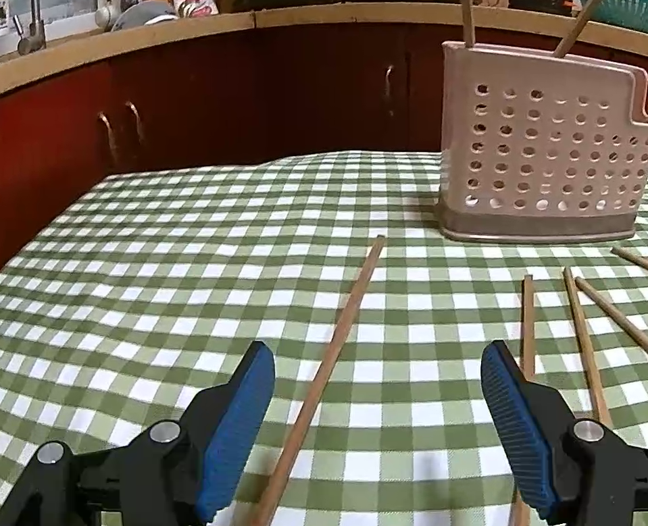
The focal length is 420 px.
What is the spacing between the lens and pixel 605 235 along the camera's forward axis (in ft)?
0.951

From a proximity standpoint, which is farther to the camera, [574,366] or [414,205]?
[414,205]

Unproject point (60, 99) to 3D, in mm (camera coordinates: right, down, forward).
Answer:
(-392, -227, 485)

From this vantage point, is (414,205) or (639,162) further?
(414,205)

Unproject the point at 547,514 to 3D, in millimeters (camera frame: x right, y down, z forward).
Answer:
(40, 48, 59)

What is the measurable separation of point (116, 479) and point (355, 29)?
2.642 ft

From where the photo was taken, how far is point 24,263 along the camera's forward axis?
328 millimetres

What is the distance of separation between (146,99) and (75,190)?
20.1 cm

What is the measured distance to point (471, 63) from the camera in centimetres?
23.5

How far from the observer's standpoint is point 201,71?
72.5 cm

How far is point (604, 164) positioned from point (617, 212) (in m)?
0.052

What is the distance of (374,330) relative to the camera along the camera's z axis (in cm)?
23.5

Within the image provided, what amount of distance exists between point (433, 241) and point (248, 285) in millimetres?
142

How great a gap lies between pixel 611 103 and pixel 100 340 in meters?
0.381

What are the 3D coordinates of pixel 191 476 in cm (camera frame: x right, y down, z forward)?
(-2.7, 4.2, 7.2)

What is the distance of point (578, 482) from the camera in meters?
0.060

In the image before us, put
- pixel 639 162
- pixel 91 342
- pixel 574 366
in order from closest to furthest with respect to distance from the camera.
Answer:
pixel 574 366, pixel 91 342, pixel 639 162

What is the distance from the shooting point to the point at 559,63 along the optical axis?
21.8cm

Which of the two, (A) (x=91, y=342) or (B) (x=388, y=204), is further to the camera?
(B) (x=388, y=204)

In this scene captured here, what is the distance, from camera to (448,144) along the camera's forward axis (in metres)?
0.290

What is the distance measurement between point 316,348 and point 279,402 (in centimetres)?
4.0

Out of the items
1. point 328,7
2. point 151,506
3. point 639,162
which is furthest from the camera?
point 328,7

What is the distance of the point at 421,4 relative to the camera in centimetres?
61.2
